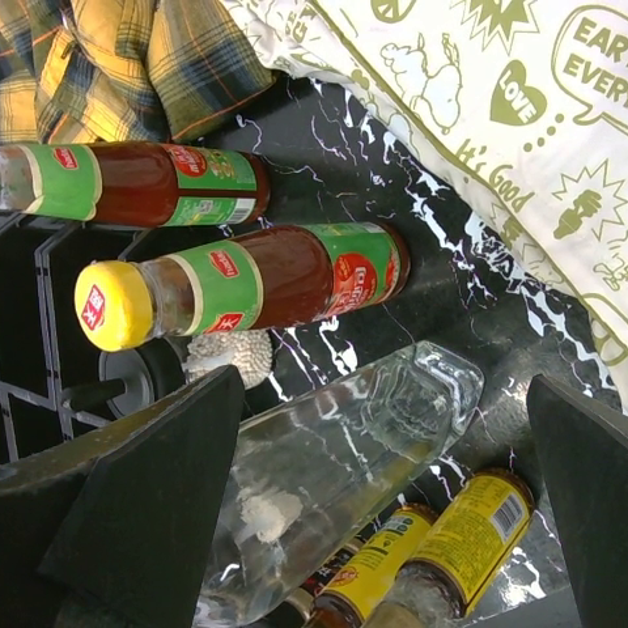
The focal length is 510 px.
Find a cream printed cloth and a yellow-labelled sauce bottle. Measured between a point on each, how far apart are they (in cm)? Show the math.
Cream printed cloth: pixel (620, 134), depth ≈ 21.1 cm
Yellow-labelled sauce bottle: pixel (442, 581), depth ≈ 23.1 cm
Offset in the image plane ≈ 20.9 cm
Depth offset = 23.1 - 21.1 = 2.0 cm
Straight-line distance = sqrt(offset in the image plane^2 + depth offset^2) = sqrt(20.9^2 + 2.0^2) = 21.0 cm
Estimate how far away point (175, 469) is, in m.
0.106
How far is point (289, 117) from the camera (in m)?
0.361
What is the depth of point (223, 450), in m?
0.134
